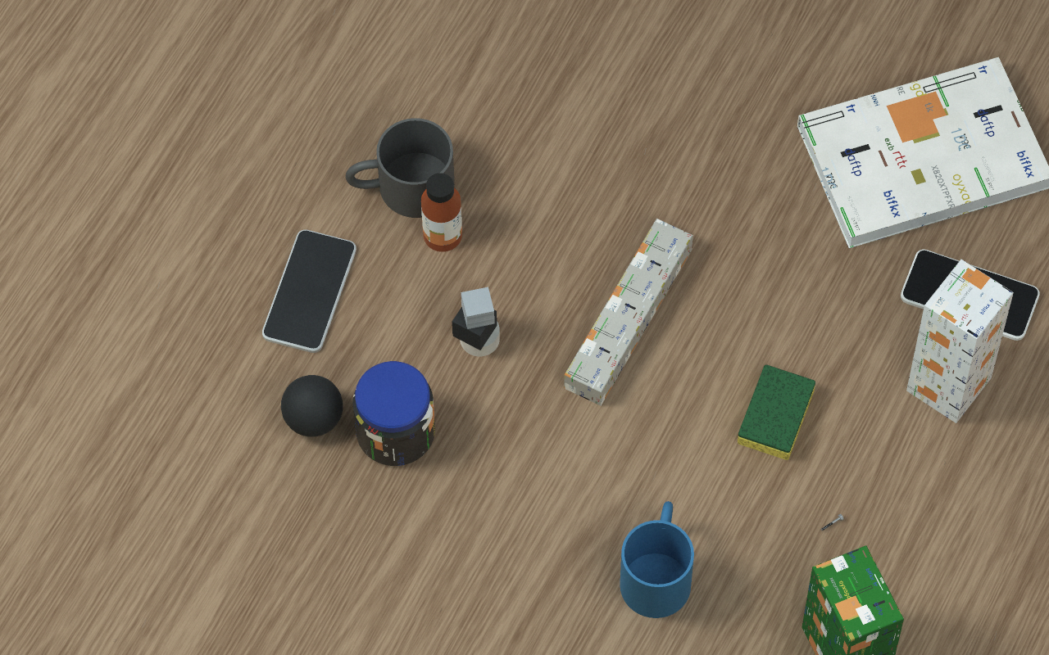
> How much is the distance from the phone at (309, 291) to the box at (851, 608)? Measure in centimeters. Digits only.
73
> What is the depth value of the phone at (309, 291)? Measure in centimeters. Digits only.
386
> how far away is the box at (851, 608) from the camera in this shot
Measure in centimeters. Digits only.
351
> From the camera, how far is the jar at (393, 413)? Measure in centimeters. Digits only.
369
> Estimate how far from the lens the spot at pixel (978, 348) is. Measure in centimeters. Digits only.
365
